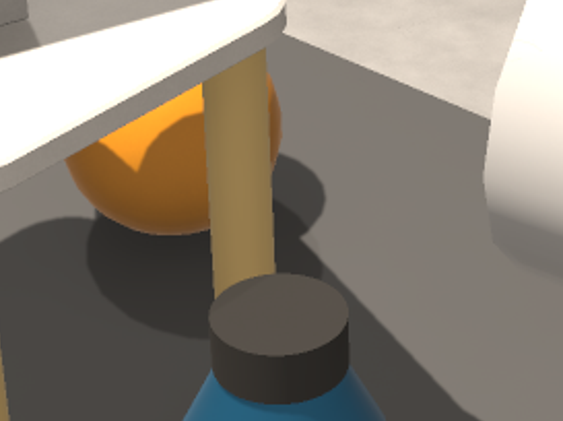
range to the point at x=194, y=124: 0.684 m.
the point at x=58, y=9 distance from lens: 0.541 m.
camera-to-point at x=120, y=250 distance: 0.716 m.
the point at x=141, y=44 distance from the point at x=58, y=9: 0.026 m.
viewer distance to the point at x=141, y=44: 0.526 m.
the point at x=229, y=296 distance to camera: 0.509 m.
